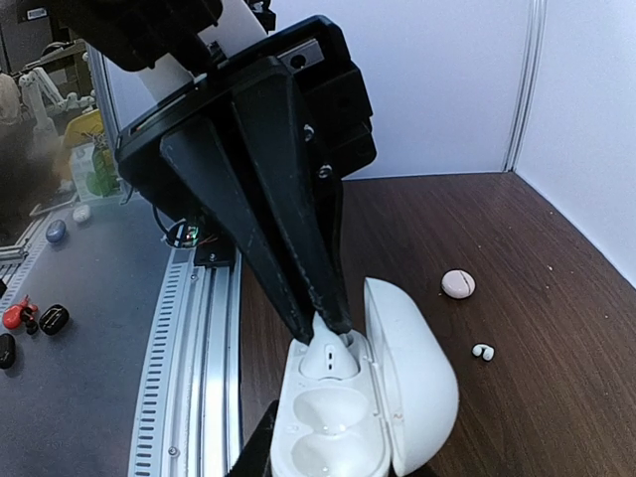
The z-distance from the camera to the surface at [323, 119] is 13 centimetres.
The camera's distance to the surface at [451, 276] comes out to 48 centimetres.
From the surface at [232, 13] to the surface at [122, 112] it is 69 centimetres.
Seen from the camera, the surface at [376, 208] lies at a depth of 66 centimetres.
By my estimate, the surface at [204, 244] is 55 centimetres from the camera.
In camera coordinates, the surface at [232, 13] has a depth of 10 centimetres.
